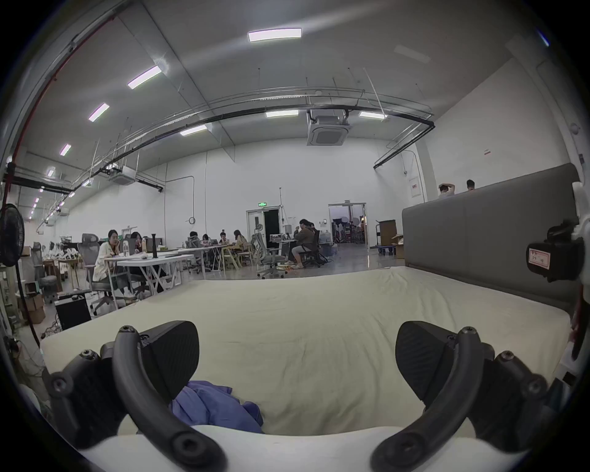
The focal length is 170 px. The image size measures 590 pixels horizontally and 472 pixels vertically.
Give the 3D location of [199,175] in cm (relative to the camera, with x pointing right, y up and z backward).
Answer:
(-452.7, 289.6, -714.5)

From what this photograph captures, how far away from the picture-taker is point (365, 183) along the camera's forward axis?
7333 millimetres

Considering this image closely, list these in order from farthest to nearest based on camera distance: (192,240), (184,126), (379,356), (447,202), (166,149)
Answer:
(166,149) → (192,240) → (184,126) → (447,202) → (379,356)

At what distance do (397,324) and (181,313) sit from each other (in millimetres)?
965

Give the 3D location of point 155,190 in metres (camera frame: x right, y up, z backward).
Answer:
(-7.305, 2.392, -7.062)

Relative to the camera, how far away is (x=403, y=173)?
733.6cm

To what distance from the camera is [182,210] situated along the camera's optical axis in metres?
7.114

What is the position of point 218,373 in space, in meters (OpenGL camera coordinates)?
(-0.200, -0.359, -0.338)

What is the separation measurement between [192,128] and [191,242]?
14.420ft

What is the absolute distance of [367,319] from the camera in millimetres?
592

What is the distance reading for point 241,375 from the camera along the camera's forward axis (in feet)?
1.110

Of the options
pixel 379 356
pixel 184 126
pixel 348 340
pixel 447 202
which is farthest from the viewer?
pixel 184 126

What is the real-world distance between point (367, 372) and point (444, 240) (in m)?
1.014

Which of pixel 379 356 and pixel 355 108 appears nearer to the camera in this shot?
pixel 379 356

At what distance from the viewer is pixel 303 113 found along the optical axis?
551.8cm

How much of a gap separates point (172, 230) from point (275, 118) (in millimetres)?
6801

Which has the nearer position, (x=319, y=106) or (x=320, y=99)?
(x=319, y=106)

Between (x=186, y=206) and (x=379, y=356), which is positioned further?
(x=186, y=206)

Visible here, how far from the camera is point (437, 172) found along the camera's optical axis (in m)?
5.609

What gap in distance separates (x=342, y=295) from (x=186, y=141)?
27.460 ft

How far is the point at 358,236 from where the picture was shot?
299.06 inches

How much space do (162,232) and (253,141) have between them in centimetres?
624.5

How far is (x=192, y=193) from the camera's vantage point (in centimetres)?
713.4
